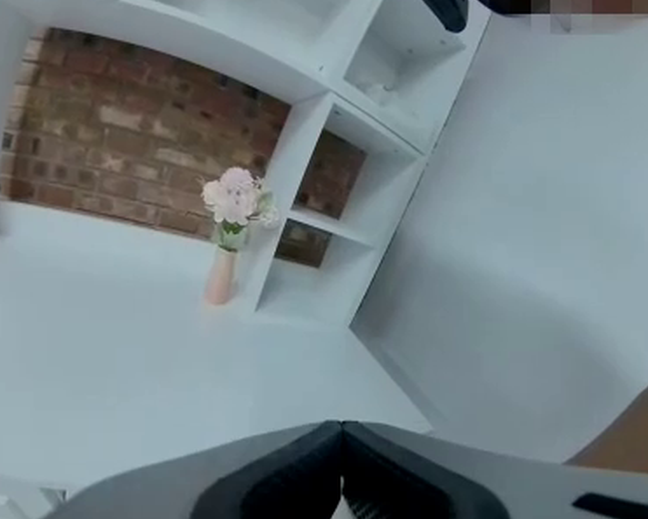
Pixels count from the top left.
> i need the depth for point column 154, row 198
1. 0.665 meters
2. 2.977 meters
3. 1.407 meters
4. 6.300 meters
1
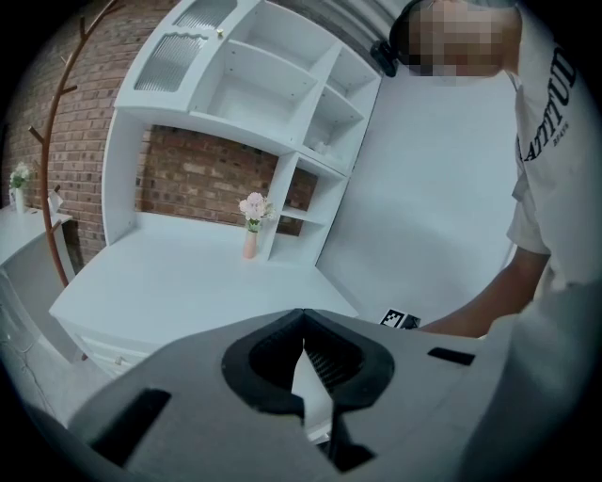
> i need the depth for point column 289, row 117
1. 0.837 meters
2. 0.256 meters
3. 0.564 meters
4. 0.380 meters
3
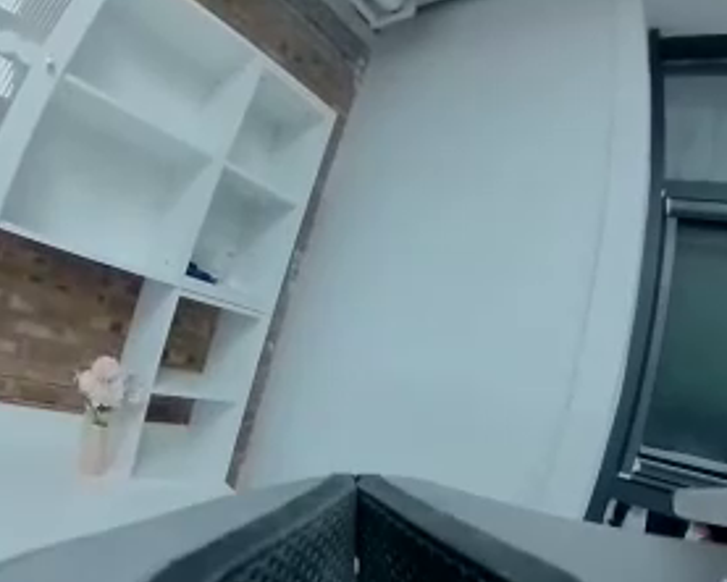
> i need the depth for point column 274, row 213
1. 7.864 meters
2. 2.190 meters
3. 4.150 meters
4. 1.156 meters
4
